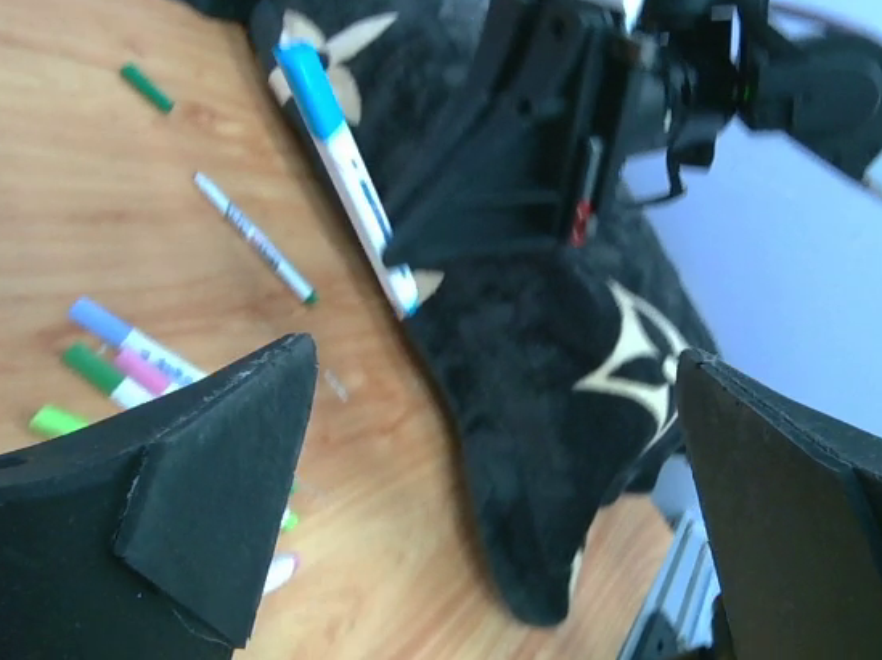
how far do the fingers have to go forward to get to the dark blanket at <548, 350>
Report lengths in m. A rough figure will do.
About 0.18m along the axis.
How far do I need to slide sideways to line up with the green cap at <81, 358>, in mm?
It's 213mm to the left.
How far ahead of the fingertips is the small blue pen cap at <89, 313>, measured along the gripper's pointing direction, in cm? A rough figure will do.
Estimated 11cm.
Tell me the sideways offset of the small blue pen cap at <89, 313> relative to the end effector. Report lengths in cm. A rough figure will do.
22cm to the left or so.
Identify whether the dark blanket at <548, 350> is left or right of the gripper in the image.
Should be right.
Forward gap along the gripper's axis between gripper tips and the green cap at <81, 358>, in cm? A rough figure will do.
9cm forward.
